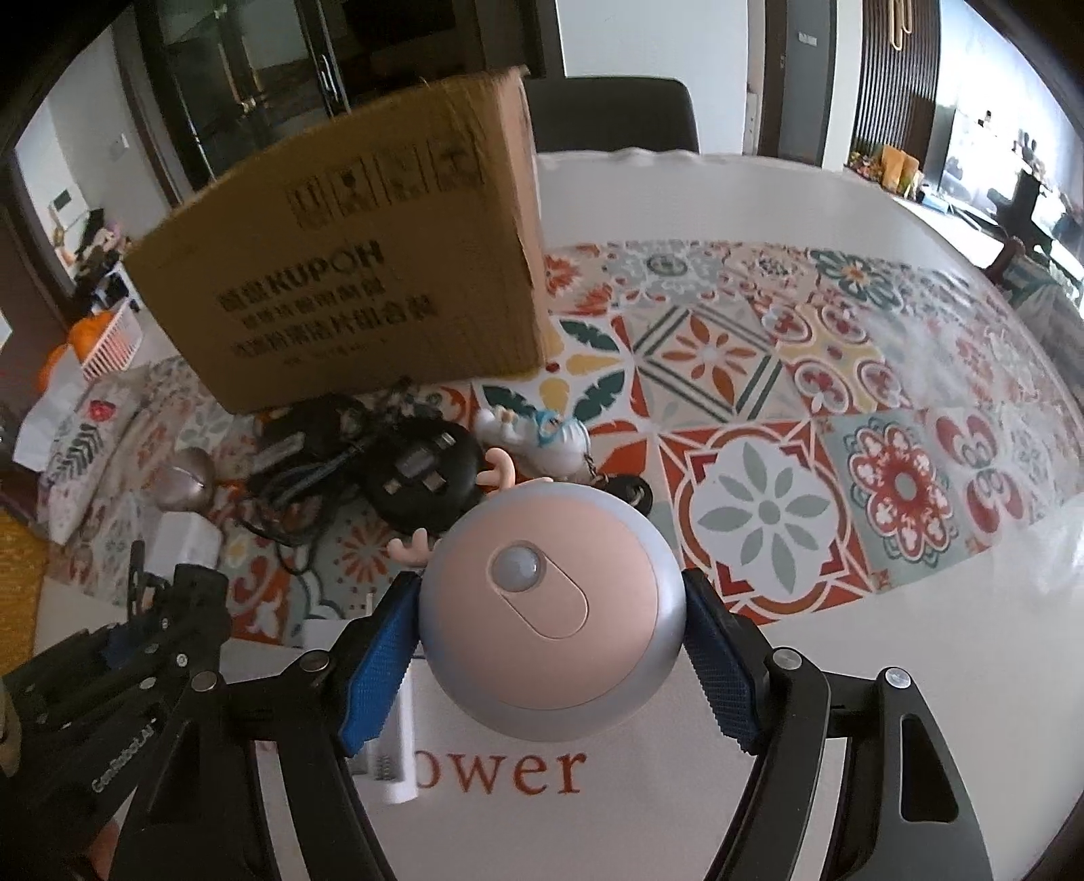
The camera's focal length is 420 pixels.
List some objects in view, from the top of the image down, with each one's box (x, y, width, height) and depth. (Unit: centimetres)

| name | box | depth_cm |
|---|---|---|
| cardboard box | [125, 70, 420, 342] | 14.3 |
| white figurine keychain | [474, 407, 179, 109] | 16.8 |
| black round device | [358, 417, 127, 117] | 16.6 |

